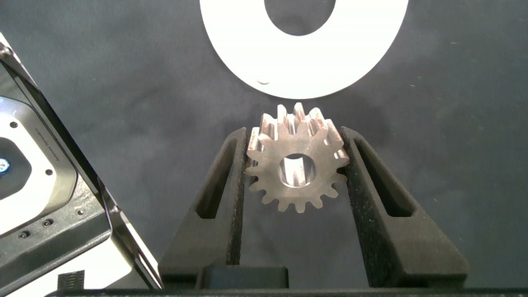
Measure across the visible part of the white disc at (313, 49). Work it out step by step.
Actual size ≈ 12.1 cm
Edges: (215, 49), (387, 49)
Size in pixels = 387 - 215 = 172 px
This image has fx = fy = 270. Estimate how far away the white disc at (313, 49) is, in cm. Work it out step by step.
Distance from the camera = focal length * actual size / size in pixels = 270 * 12.1 / 172 = 19.0 cm
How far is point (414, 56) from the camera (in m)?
0.188
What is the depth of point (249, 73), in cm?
19.7
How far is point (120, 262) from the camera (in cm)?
33.4
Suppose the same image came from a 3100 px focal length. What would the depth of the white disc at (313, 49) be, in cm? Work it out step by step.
Distance from the camera = focal length * actual size / size in pixels = 3100 * 12.1 / 172 = 218.1 cm
